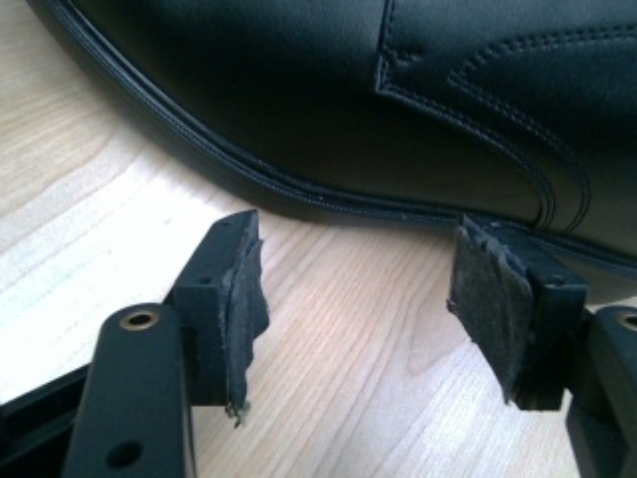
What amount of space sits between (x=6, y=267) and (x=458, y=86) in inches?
5.21

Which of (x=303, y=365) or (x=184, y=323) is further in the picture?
(x=303, y=365)

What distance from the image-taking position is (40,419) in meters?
0.064

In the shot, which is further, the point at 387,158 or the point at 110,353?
the point at 387,158

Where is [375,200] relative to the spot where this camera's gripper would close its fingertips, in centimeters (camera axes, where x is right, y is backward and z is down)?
(1.0, -3.5, -1.5)

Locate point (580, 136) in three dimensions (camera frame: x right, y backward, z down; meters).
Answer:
(0.069, -0.114, -0.027)

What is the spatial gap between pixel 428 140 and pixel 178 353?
0.294 ft

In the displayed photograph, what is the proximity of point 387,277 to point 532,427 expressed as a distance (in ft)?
0.251

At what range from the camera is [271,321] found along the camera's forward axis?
139mm

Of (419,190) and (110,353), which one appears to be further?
(419,190)

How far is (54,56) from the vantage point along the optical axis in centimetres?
14.7

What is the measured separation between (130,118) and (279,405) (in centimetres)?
10.8

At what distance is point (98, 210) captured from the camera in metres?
0.133

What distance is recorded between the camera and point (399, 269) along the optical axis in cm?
16.3

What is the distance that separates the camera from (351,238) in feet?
0.529

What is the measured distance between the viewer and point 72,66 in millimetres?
147

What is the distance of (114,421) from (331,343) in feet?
0.319

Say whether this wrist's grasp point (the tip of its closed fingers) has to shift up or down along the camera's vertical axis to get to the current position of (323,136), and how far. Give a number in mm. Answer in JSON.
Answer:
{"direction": "up", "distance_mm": 32}

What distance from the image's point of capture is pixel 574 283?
7.2cm

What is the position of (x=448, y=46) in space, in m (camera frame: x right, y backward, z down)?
(0.033, -0.108, -0.048)

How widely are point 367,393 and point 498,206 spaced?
0.072m

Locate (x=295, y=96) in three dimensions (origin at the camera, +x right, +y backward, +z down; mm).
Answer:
(-6, -121, -40)

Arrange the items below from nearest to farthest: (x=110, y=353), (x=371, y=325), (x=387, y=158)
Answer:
(x=110, y=353), (x=387, y=158), (x=371, y=325)

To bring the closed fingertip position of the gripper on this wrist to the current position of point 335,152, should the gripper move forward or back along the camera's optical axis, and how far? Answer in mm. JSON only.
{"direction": "forward", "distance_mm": 20}

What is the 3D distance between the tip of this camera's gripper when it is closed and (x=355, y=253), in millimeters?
48

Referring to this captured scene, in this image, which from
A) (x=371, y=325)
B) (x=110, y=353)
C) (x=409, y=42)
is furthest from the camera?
(x=371, y=325)

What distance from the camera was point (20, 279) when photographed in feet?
0.390
